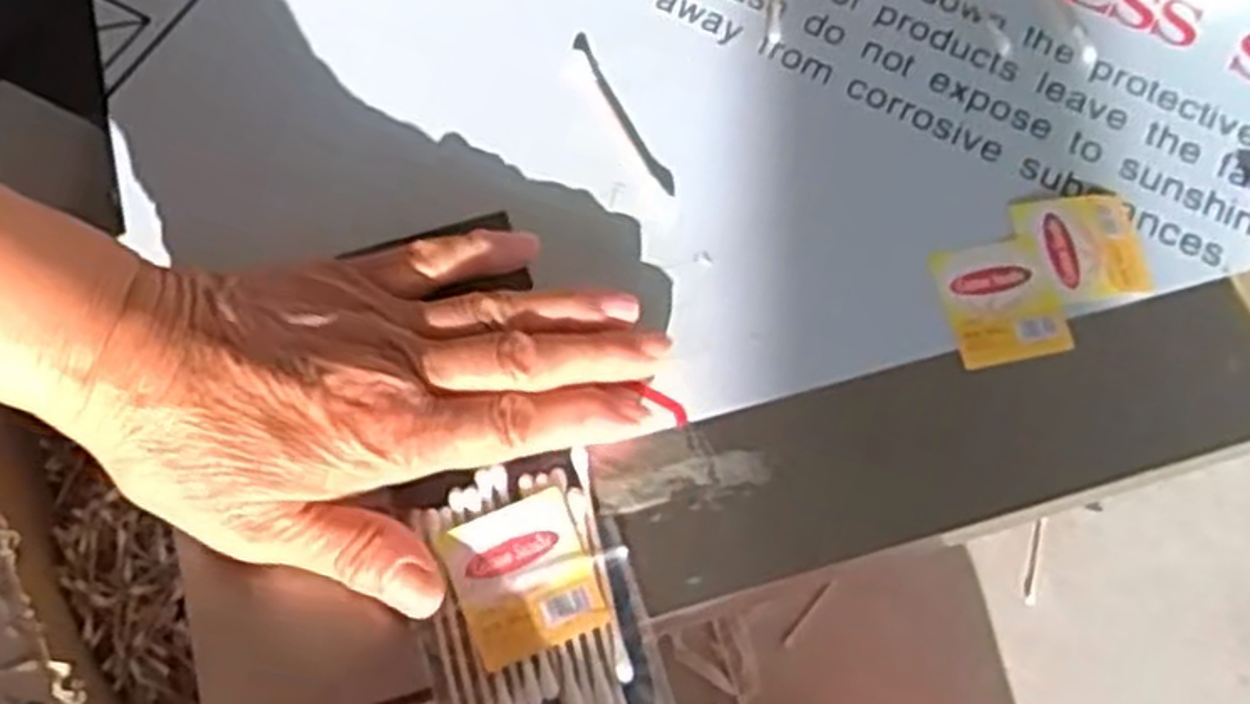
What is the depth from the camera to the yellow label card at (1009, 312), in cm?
37.6
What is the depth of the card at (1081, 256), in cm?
38.7
